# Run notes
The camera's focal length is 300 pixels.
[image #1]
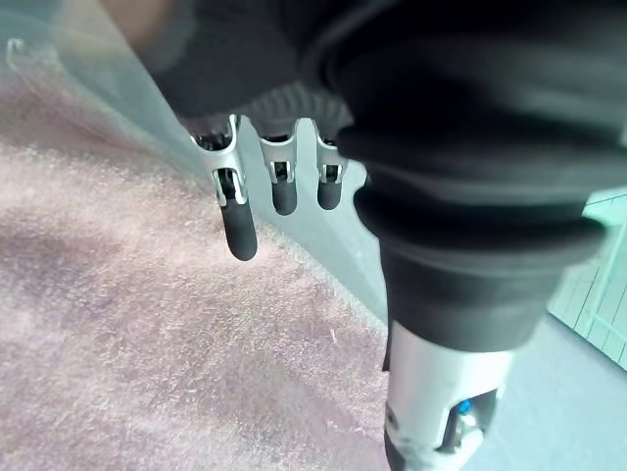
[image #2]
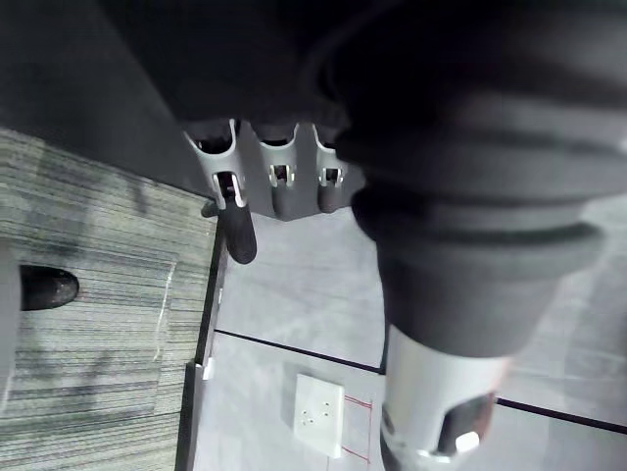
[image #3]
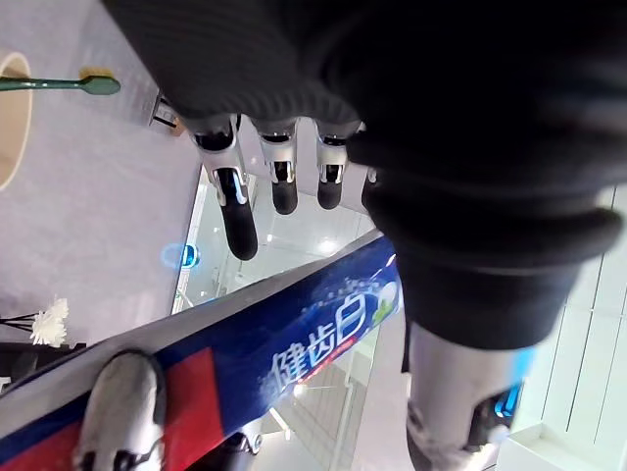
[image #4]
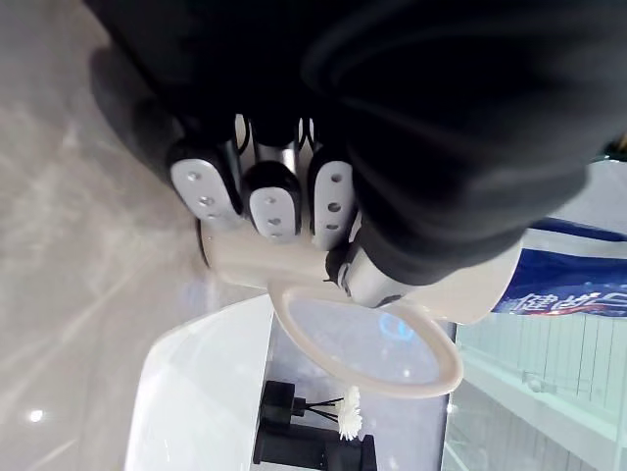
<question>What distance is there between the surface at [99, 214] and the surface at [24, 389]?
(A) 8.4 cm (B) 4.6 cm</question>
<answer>B</answer>
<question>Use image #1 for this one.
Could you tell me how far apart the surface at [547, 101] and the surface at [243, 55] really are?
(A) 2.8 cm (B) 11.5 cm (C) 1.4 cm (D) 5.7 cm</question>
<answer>D</answer>
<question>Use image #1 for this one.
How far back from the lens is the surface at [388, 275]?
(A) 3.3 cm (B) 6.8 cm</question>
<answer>B</answer>
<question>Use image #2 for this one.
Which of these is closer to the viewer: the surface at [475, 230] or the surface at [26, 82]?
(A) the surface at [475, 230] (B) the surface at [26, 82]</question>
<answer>A</answer>
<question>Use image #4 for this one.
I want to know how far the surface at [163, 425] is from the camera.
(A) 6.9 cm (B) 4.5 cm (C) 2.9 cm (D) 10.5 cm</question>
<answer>D</answer>
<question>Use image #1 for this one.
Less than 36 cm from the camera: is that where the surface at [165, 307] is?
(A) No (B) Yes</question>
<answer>B</answer>
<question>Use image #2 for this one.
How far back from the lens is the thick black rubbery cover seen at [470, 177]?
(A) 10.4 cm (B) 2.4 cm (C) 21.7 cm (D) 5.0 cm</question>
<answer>D</answer>
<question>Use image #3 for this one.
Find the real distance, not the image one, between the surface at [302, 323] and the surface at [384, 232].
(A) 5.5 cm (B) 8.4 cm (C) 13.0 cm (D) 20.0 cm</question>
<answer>A</answer>
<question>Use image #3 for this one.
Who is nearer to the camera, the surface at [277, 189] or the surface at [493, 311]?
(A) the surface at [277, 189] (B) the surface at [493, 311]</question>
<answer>B</answer>
